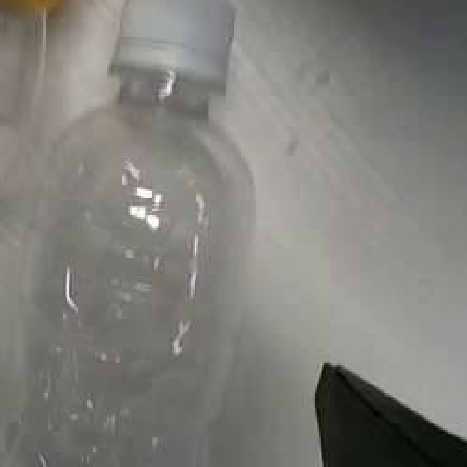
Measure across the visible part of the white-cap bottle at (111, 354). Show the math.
Physical span ≈ 6.9 cm
Opposite edges: (24, 339), (225, 375)
Span in the image = √((225 - 24)² + (375 - 339)²) = 204 px
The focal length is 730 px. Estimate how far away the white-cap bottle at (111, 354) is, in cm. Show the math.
Depth = focal length · physical span / span in the image = 730 · 6.9 / 204 = 24.7 cm
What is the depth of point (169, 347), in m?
0.246
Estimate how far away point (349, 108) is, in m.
0.226
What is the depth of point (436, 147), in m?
0.227
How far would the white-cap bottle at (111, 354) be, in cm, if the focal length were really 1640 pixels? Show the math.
Depth = focal length · physical span / span in the image = 1640 · 6.9 / 204 = 55.5 cm
